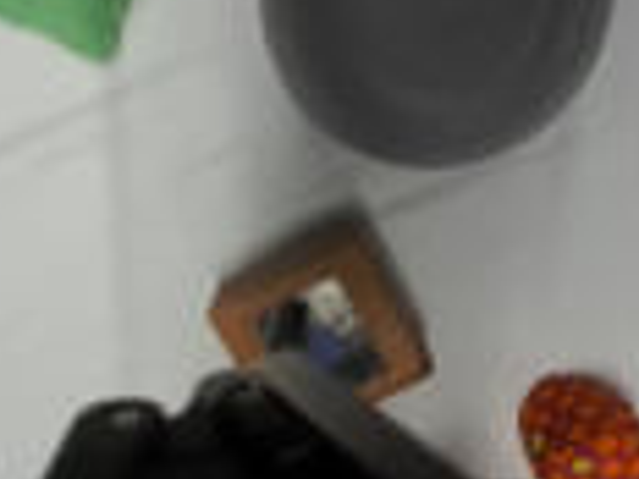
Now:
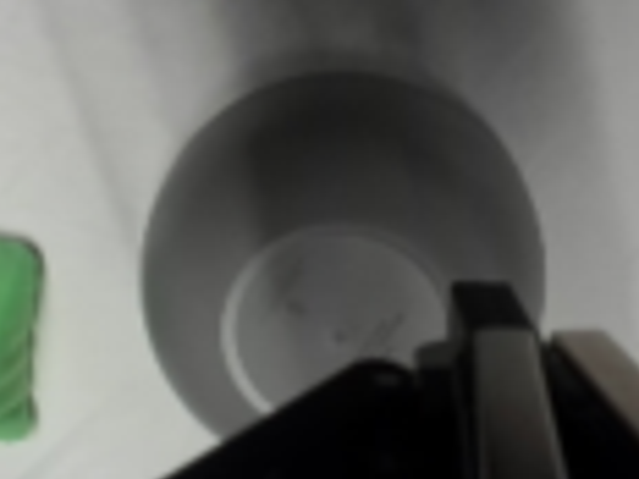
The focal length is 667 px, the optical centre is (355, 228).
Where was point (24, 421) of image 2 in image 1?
[110, 44]
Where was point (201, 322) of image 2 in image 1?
out of view
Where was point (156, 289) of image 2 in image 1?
out of view
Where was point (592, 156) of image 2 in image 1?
out of view
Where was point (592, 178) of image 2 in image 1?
out of view
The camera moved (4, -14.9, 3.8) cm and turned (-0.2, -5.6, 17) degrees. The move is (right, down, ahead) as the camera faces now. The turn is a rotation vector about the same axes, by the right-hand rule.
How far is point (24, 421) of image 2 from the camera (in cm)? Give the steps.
Match in image 1: (110, 44)
Lens distortion: small
Corrected for the turn = (110, 44) rotated by (0.2, 5.6, -17) degrees = (139, 115)
Disparity in y = 115 − 421 = -306 px
Pixels from centre = 115 − 228 = -113 px
Depth = (focal length × move down − pixels from centre × move ahead) / disparity = (667 × (-14.9) − (-113) × 3.8) / (-306) = (-9938.3 − (-429.4)) / (-306) = -9508.9 / (-306) = 31.1 cm
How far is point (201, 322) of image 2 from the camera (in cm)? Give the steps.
Match in image 1: out of view, so can't triangulate
Depth by eye ≈ 23.7 cm
